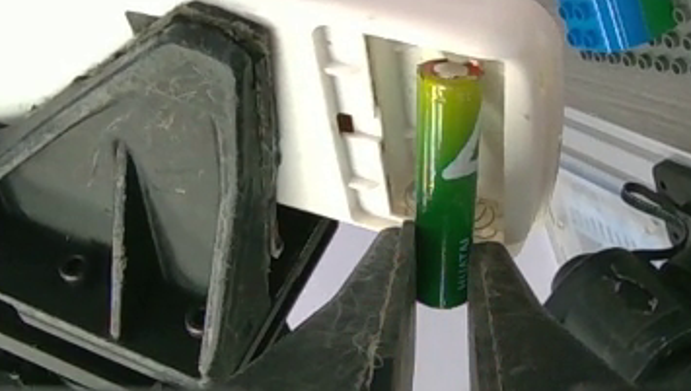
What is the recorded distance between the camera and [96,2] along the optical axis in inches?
5.58

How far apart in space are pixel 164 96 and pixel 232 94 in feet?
0.048

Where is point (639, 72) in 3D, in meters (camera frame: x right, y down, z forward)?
(0.184, -0.077, 0.505)

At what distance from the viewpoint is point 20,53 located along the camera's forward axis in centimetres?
16.2

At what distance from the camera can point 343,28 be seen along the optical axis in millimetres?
122

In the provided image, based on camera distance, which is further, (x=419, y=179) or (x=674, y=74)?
(x=674, y=74)

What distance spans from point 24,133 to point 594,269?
329 mm

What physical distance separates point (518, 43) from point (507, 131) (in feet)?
0.051

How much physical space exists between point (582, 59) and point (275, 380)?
20.52 inches

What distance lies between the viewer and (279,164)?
15.2cm

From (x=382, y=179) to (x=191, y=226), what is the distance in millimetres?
40

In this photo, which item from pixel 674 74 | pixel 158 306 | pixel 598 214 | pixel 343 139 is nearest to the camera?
pixel 343 139

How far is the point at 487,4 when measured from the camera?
0.376ft

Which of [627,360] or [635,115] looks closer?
[627,360]

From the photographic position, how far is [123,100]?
0.142 meters

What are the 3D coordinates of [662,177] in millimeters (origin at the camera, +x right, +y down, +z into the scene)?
(204, -11, 518)

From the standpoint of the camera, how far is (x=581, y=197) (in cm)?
67.0

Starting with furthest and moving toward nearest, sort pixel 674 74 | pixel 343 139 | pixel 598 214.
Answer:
pixel 598 214 → pixel 674 74 → pixel 343 139

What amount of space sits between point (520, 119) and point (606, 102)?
470 millimetres

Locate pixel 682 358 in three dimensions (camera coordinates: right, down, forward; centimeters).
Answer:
(16.1, 7.9, 38.8)

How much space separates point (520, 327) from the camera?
0.322 ft

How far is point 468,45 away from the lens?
0.115 m

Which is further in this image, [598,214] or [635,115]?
[598,214]
